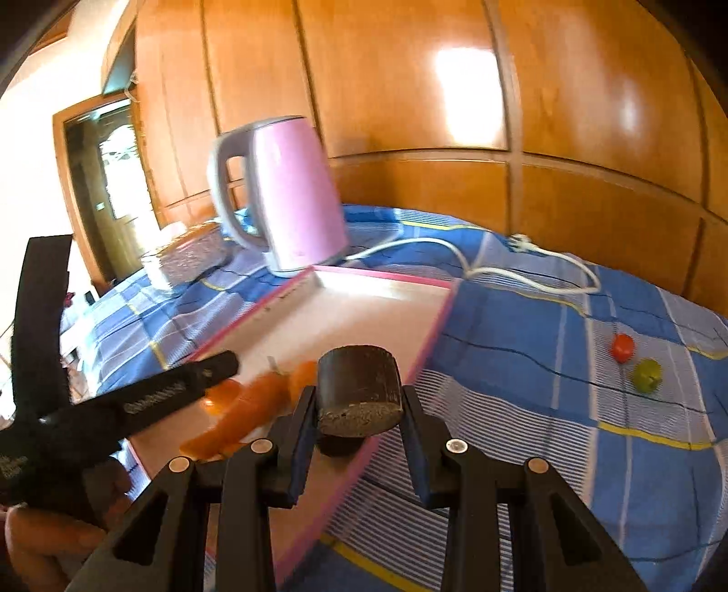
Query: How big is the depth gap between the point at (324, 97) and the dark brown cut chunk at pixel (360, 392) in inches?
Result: about 13.4 inches
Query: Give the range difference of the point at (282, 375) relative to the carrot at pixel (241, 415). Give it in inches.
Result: about 1.5 inches
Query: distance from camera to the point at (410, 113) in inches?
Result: about 15.1 inches
